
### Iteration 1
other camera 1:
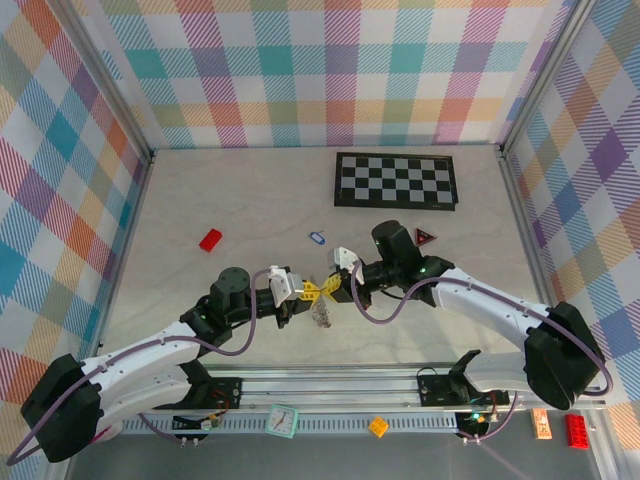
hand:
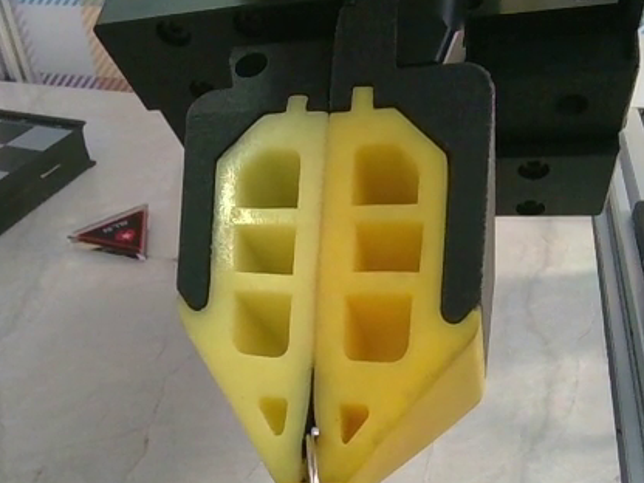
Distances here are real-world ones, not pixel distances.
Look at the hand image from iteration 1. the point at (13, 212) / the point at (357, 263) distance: 0.46 meters

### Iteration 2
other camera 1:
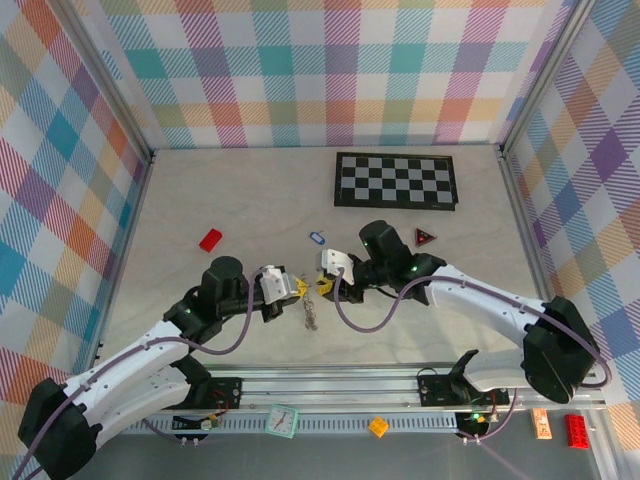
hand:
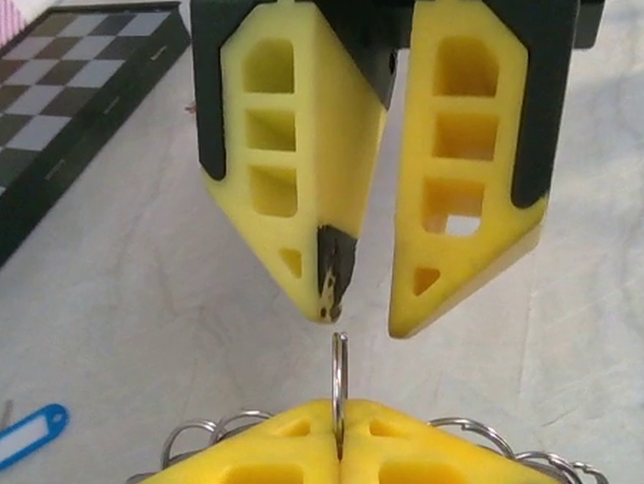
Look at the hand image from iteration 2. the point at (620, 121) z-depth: 0.36 meters
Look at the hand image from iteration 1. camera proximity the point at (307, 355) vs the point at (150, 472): the point at (307, 355)
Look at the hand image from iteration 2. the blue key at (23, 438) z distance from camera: 0.31 meters
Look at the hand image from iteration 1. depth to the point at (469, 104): 0.10 meters
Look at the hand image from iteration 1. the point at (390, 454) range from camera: 0.09 meters
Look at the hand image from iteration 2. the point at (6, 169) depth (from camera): 0.42 meters
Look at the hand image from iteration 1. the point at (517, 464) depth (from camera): 0.30 meters
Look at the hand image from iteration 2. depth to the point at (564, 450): 0.24 meters
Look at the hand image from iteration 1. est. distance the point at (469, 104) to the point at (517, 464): 0.25 meters
